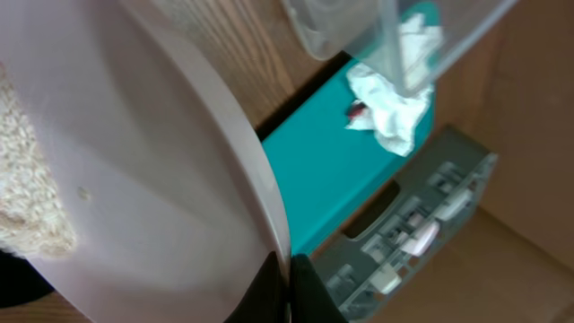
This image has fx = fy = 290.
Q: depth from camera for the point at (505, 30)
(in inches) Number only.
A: 19.1
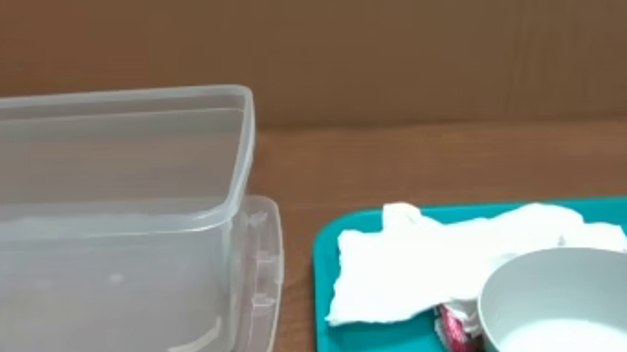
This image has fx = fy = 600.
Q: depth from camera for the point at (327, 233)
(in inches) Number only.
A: 16.3
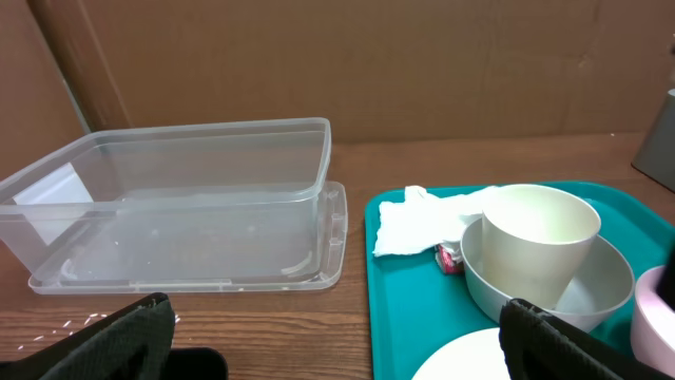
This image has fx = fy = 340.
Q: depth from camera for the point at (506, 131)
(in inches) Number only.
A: 23.4
